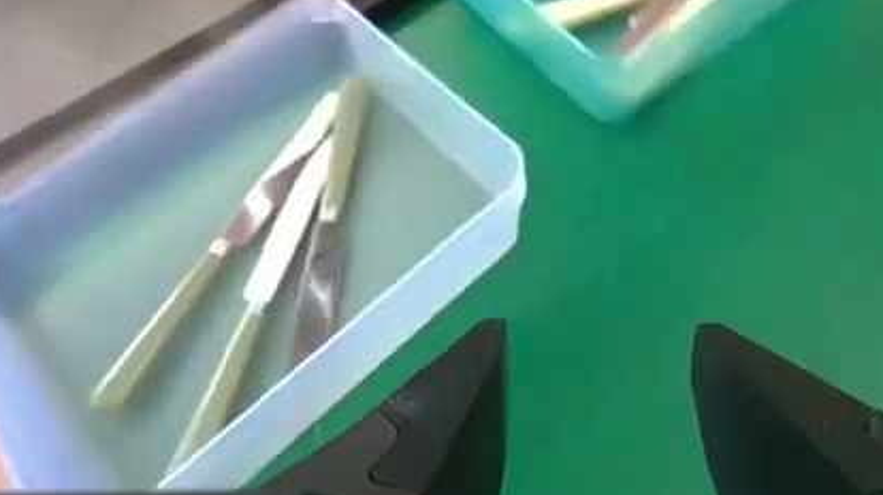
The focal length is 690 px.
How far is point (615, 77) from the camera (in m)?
0.371
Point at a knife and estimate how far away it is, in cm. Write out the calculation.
Position in the image: (265, 195)
Edges: (100, 407), (335, 106)
Size in pixels = sqrt((335 - 100)^2 + (407 - 106)^2) = 382 px
Real size: about 21.2 cm
Distance = focal length * real size / size in pixels = 690 * 21.2 / 382 = 38.3 cm
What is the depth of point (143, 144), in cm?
39.3
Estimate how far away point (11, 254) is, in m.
0.384
